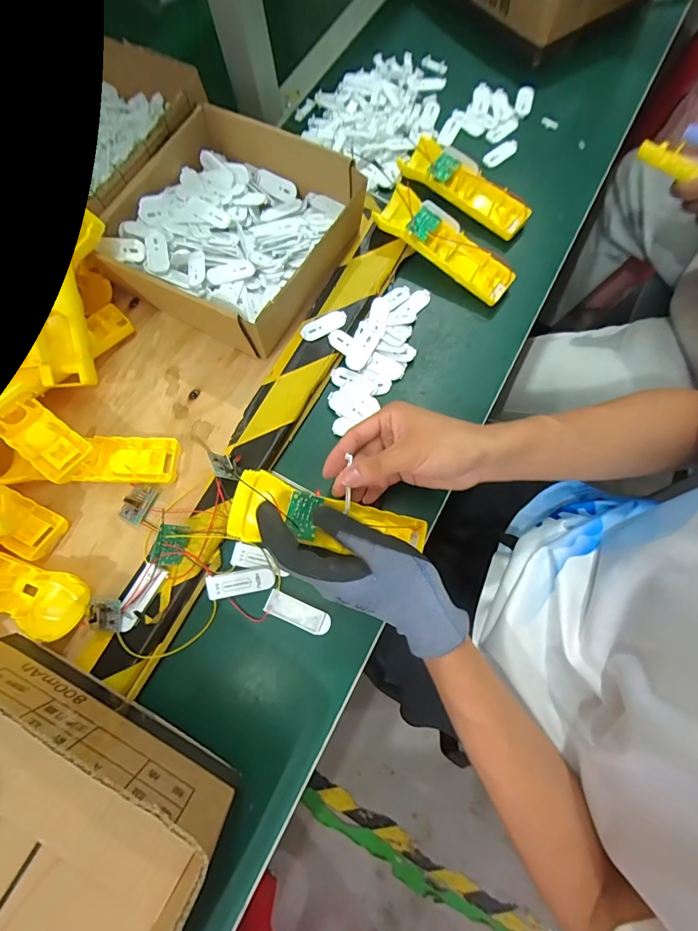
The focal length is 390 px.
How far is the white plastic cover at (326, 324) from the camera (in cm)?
40.9
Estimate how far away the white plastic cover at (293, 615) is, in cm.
34.3
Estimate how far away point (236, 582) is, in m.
0.343
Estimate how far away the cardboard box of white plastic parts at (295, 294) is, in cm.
41.2
